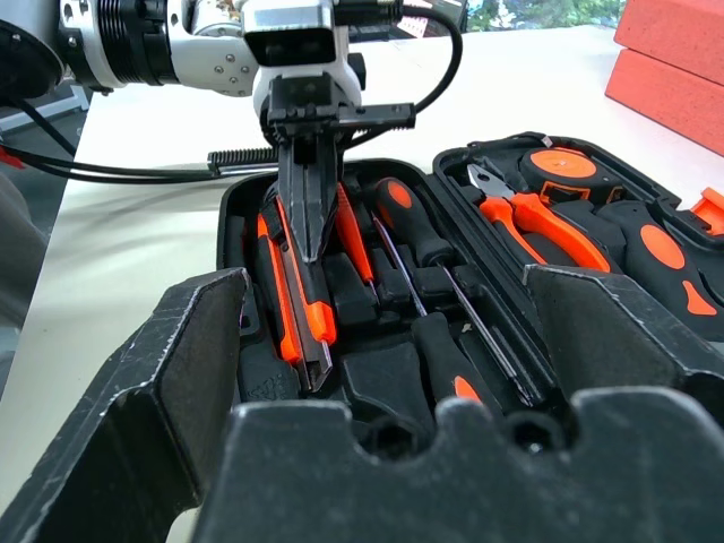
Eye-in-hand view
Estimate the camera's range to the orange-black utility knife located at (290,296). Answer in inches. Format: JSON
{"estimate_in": 9.3}

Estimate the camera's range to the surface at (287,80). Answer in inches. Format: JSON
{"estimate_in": 9.2}

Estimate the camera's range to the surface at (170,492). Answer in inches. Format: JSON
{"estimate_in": 2.5}

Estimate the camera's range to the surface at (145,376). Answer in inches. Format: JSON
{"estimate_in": 2.3}

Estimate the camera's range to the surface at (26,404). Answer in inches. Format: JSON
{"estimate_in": 8.3}

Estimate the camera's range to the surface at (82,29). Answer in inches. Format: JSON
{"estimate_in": 9.9}

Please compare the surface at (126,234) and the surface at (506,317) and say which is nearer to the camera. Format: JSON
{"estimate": "surface at (506,317)"}

